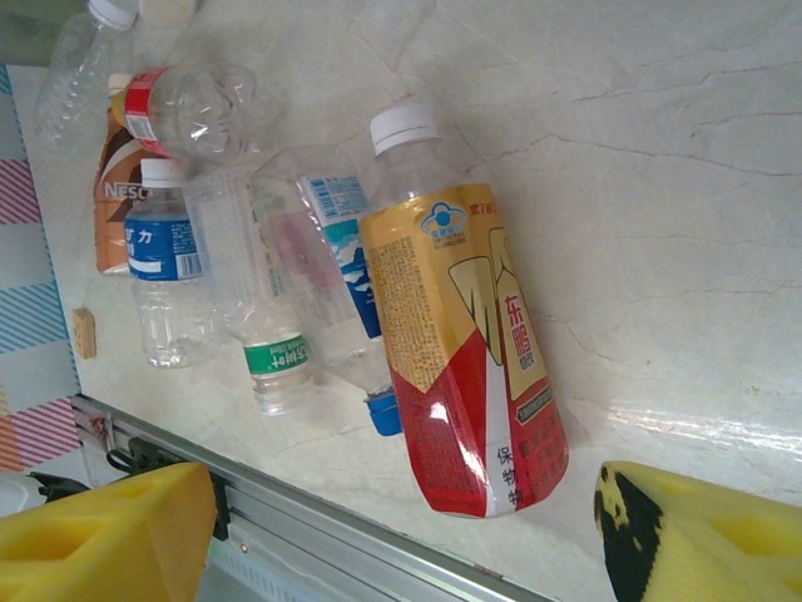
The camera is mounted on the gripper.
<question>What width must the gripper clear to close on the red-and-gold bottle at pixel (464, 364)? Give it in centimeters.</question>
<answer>~6.3 cm</answer>
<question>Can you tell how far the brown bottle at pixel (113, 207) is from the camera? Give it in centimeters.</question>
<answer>~39.4 cm</answer>
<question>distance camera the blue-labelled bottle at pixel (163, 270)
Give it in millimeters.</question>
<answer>~364 mm</answer>
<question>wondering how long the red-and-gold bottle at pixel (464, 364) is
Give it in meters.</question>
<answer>~0.182 m</answer>
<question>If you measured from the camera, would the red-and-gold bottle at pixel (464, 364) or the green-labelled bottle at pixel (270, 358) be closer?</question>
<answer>The red-and-gold bottle</answer>
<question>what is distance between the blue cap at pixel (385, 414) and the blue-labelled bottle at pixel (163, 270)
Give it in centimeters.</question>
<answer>~21.1 cm</answer>
